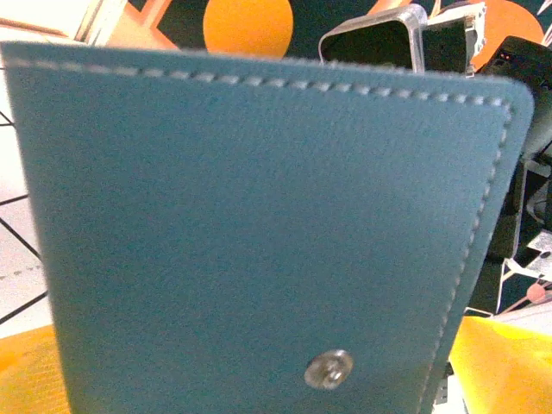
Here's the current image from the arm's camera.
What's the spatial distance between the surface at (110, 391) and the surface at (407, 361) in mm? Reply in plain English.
Around 57 millimeters, point to point.
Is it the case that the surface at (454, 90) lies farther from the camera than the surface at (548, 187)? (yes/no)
no
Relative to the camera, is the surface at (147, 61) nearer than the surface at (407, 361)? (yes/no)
yes
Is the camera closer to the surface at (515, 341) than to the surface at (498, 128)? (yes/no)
no
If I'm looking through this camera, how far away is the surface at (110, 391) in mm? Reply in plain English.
I'd estimate 63 millimeters.
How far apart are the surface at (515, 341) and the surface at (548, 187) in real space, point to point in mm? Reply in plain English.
About 185 millimeters, straight-line.
